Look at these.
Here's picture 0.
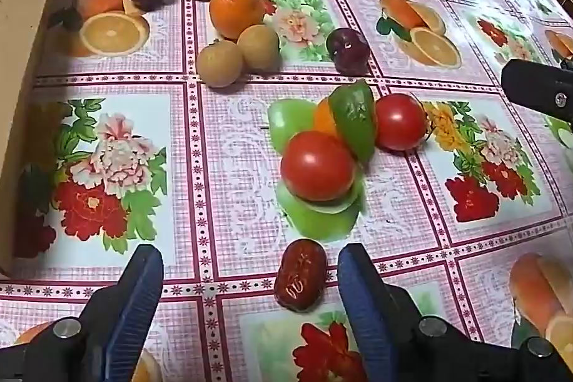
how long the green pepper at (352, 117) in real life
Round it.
0.04 m

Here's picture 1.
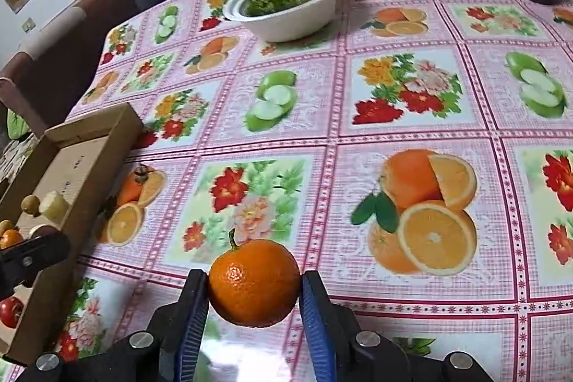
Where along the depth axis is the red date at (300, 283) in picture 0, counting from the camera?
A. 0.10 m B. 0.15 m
B.

